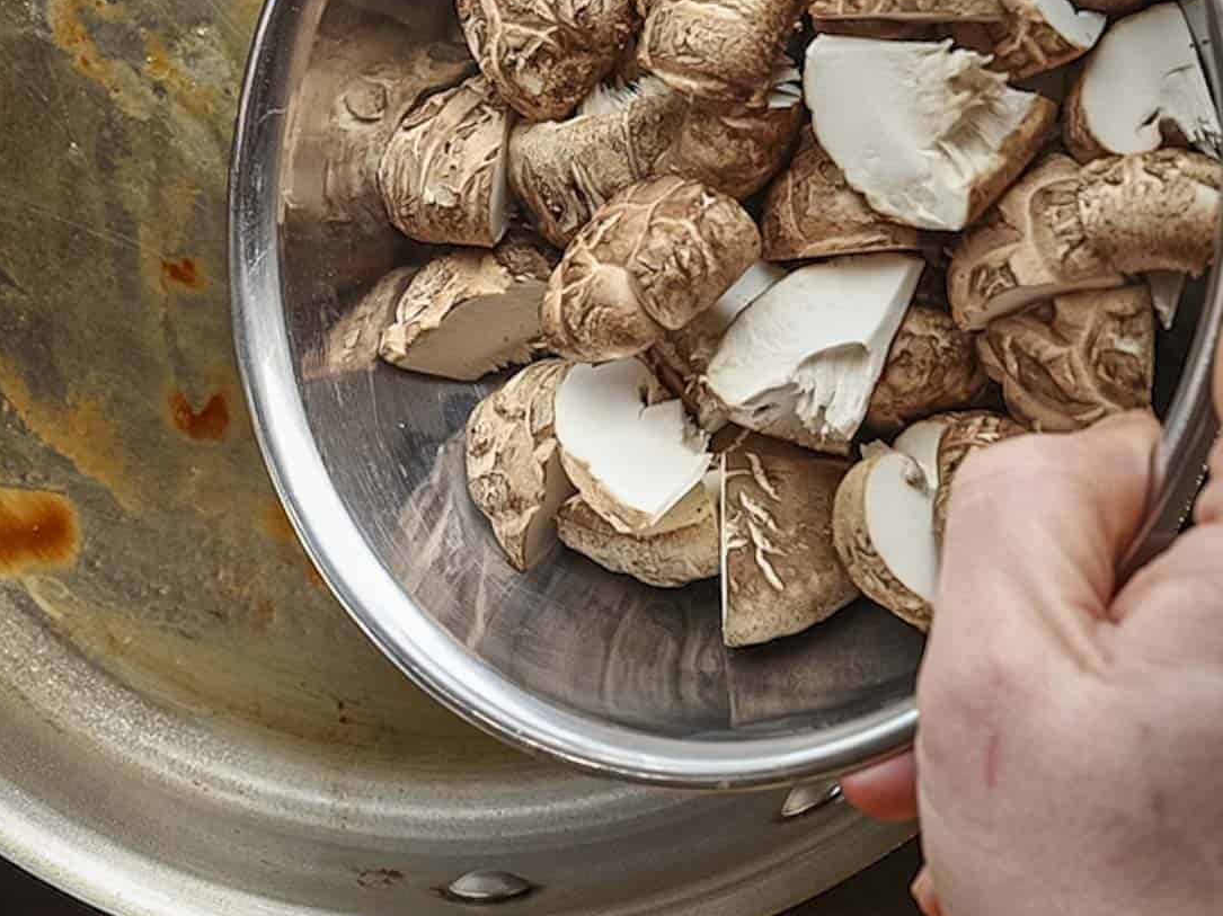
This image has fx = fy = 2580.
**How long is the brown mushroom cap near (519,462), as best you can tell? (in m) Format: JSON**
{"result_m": 0.035}

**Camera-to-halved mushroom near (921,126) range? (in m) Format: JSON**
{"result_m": 0.425}

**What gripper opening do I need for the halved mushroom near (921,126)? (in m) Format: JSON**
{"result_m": 0.030}

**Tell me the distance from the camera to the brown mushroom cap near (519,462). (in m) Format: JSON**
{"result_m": 0.449}

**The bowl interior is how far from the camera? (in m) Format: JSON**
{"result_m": 0.473}

